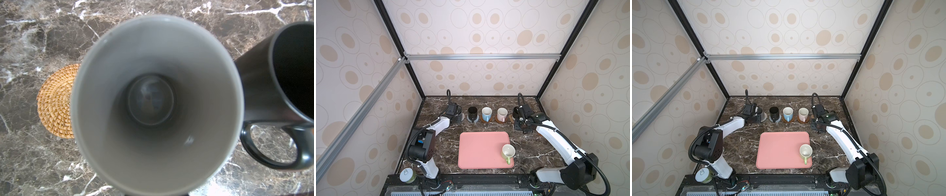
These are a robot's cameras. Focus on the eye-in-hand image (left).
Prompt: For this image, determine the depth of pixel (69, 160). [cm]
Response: Maybe 15.7 cm.

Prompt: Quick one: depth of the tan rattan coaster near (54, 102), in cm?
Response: About 16.5 cm from the camera.

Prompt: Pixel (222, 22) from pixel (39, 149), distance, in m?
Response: Straight line: 0.360 m.

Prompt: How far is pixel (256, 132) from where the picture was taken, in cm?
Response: Around 17.8 cm.

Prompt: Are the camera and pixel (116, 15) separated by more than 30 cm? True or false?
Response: false

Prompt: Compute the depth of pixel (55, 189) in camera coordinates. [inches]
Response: It's 5.9 in away.

